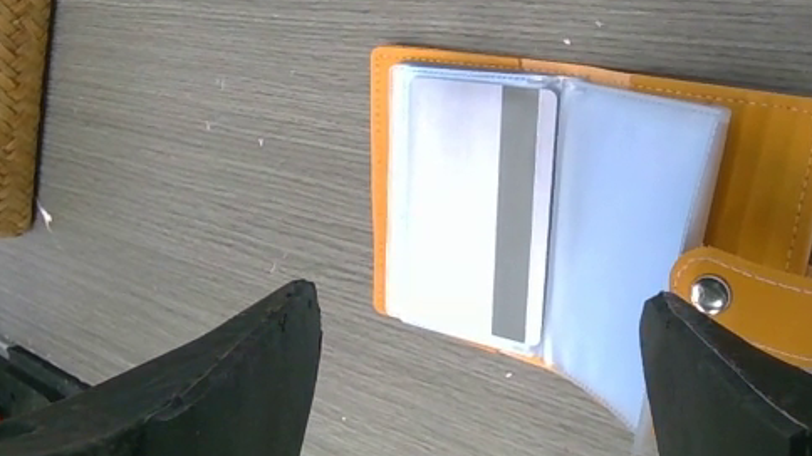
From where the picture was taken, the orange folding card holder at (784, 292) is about 16.7 cm away.
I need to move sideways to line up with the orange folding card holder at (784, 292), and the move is 7.0 cm right.
